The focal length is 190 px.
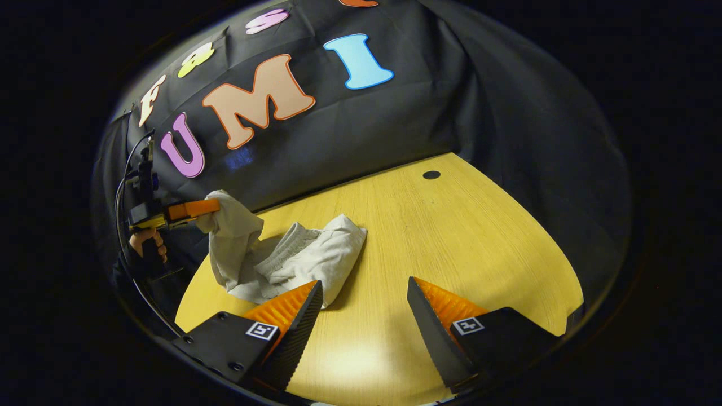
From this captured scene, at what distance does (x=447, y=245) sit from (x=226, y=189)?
2.644 feet

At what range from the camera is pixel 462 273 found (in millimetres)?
241

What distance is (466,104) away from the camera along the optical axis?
1.517 ft

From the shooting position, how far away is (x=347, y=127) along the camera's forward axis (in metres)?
0.531

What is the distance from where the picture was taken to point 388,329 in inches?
8.15

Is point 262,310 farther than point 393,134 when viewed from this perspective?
No

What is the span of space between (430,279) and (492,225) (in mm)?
176

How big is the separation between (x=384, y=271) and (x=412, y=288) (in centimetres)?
18.1

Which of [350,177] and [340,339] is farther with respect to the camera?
[350,177]

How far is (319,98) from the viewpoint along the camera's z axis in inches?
18.22

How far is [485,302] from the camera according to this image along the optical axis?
180 millimetres

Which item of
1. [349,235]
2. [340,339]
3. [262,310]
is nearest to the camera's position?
[262,310]

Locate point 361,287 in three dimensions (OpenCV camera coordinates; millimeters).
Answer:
(0, 158, 290)

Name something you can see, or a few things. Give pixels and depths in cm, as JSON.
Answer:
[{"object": "yellow table", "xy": [451, 237], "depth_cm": 31.1}, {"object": "gathered waist", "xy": [281, 256], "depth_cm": 33.4}]

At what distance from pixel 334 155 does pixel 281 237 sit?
1.167 ft

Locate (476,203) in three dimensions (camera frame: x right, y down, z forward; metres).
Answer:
(0.260, -0.011, 0.354)

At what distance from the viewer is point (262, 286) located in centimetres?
30.8

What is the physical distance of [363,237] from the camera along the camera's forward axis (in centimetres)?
39.2
